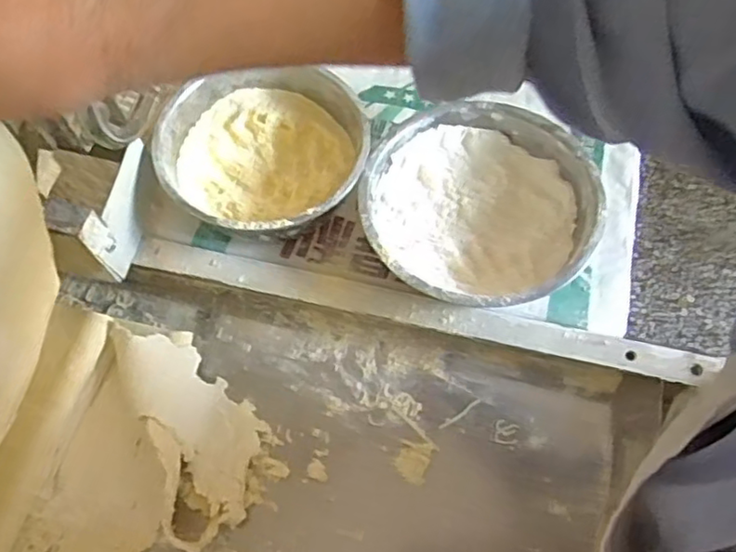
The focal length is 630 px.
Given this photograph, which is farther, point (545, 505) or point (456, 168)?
point (456, 168)

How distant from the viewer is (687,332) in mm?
1271

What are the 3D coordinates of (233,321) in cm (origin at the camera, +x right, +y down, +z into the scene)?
(-15.2, 5.1, 71.5)

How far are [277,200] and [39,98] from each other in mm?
450

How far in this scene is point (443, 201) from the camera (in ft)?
2.344

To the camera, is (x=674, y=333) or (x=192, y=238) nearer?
(x=192, y=238)

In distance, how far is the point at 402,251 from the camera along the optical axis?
2.164 ft

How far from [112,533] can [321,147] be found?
46.3cm

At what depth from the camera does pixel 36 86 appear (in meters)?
0.256

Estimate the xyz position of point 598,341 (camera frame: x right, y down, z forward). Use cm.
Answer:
(22.8, 6.5, 62.4)

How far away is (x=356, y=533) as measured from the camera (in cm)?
60.7

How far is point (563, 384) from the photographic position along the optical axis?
26.23 inches

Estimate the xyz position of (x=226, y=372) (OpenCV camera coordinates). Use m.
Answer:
(-0.153, 0.104, 0.684)

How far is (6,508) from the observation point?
60.6 centimetres

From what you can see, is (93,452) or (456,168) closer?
(93,452)

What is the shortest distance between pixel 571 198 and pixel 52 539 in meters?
0.625

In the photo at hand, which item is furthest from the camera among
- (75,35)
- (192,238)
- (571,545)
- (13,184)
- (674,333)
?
(674,333)

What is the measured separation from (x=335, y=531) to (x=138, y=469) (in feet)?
0.676

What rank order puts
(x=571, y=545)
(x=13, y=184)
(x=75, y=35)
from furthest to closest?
(x=571, y=545) > (x=13, y=184) > (x=75, y=35)

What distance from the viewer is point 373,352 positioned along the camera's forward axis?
0.687 metres

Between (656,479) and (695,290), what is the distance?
1182mm

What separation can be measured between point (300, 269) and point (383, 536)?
0.278m

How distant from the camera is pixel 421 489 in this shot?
2.039 ft
